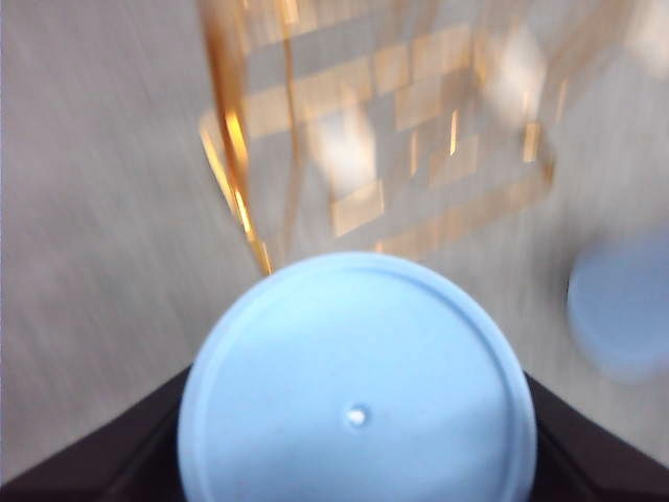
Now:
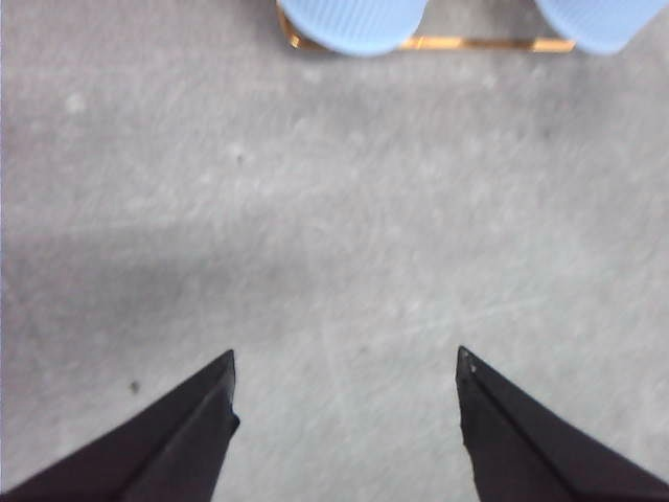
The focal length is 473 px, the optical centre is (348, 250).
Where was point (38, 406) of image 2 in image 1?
out of view
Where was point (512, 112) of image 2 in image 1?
[508, 284]
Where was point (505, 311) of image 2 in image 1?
out of view
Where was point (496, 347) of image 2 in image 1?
out of view
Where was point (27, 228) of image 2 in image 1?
out of view
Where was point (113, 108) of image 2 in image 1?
hidden
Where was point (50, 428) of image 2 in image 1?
out of view
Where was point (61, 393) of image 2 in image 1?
out of view
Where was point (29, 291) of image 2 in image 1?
out of view
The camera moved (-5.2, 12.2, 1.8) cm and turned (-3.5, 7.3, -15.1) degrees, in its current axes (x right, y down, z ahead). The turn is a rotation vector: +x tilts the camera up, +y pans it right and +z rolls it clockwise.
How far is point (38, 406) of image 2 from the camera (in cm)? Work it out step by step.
In image 1: out of view, so can't triangulate
Depth ≈ 20.3 cm
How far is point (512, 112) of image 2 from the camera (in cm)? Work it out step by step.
In image 1: (508, 284)
Lens distortion: small
Corrected for the turn = (508, 284) rotated by (3.5, -7.3, 15.1) degrees = (433, 286)
Shift in y = 286 − 112 = 174 px
Pixels from centre = 286 − 250 = 36 px
Depth = (focal length × move down − pixels from centre × move ahead) ÷ shift = (473 × 12.2 − 36 × 1.8) ÷ 174 = (5770.6 − 64.8) ÷ 174 = 5705.8 ÷ 174 = 32.8 cm
